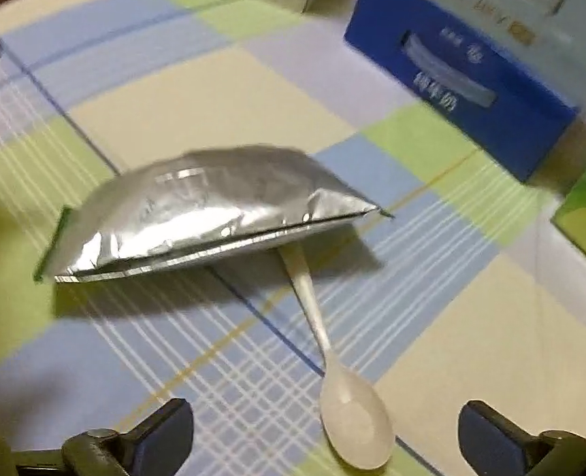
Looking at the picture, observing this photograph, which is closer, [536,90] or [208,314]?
[208,314]

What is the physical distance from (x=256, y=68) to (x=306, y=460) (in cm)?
31.6

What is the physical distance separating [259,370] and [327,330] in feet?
0.154

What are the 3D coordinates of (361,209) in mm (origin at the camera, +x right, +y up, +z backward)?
(36, 16, -271)

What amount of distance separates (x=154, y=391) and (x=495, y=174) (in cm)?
31.9

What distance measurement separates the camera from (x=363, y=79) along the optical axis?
442 millimetres

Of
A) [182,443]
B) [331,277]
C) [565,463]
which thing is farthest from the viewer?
[331,277]

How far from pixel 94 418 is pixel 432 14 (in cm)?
38.7

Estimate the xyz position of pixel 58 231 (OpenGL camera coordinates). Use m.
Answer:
(-0.135, 0.006, -0.273)

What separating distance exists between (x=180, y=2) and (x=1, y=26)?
176 mm

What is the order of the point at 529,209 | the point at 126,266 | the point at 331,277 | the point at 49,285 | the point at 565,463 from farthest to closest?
the point at 529,209, the point at 331,277, the point at 49,285, the point at 126,266, the point at 565,463

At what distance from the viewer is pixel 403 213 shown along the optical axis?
0.351 m

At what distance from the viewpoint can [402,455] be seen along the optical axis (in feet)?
0.800

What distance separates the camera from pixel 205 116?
1.203ft

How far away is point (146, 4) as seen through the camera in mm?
448

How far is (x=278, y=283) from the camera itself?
0.293 metres

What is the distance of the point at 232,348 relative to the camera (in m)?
0.262

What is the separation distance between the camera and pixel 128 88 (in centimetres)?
36.9

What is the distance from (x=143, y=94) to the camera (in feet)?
1.208

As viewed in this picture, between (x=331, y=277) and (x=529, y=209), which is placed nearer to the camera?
(x=331, y=277)

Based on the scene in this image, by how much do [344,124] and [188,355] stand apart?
227 millimetres

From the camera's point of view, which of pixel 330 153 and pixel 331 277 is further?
pixel 330 153

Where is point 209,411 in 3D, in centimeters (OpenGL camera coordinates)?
(-4.2, -8.5, -23.8)
